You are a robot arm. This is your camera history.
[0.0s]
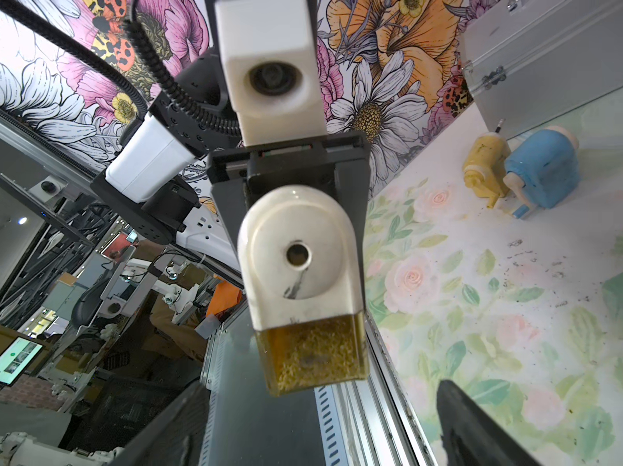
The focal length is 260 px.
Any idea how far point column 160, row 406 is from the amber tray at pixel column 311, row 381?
~1730 mm
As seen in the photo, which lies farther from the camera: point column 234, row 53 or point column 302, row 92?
Point column 302, row 92
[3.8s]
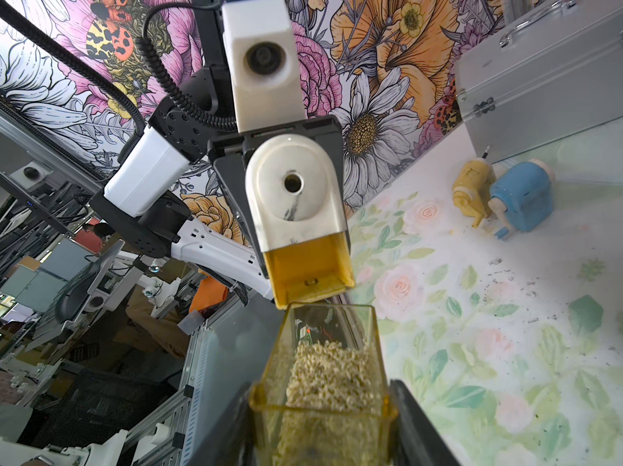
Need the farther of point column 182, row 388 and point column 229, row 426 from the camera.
Point column 182, row 388
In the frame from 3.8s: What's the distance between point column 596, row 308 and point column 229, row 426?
~428 mm
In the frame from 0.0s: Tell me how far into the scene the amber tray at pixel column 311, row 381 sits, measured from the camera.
~122 mm
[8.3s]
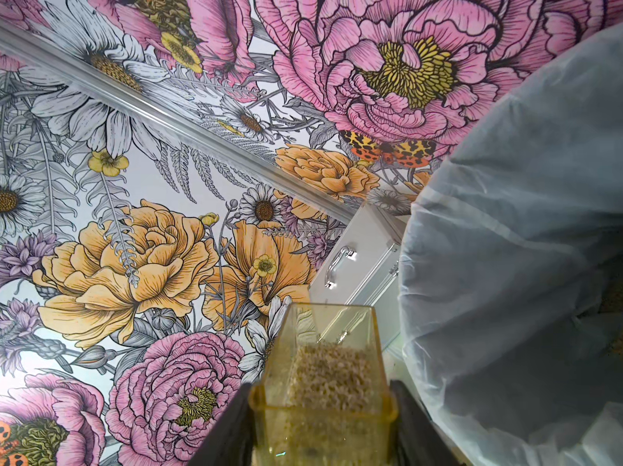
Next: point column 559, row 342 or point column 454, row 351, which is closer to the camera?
Point column 454, row 351
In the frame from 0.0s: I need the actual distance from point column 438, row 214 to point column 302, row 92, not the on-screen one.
~471 mm
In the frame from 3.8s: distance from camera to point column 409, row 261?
~518 mm
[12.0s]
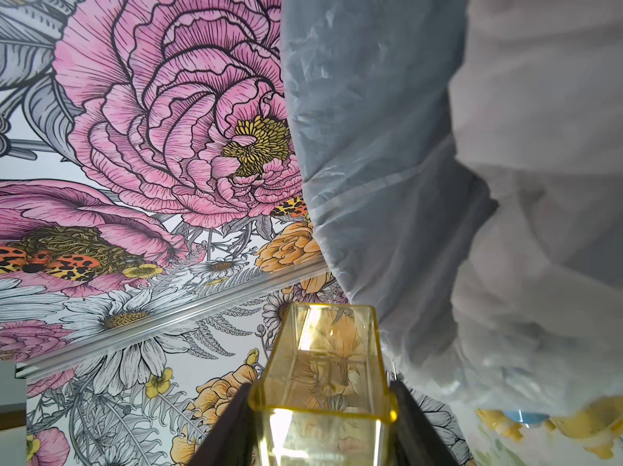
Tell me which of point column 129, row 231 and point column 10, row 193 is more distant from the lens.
Point column 129, row 231
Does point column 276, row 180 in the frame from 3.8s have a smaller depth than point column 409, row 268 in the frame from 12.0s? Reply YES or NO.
YES
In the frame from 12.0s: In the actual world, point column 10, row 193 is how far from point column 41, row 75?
~149 mm
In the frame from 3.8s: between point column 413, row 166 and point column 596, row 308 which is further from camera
Point column 413, row 166
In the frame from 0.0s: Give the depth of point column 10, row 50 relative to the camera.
~539 mm
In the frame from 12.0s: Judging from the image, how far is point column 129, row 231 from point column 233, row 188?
~163 mm
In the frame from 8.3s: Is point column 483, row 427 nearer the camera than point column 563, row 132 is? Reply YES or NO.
YES
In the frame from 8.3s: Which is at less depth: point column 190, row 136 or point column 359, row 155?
Point column 359, row 155
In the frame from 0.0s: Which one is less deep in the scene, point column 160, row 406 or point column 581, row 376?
Point column 581, row 376
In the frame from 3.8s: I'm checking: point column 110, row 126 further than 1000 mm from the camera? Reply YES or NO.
NO
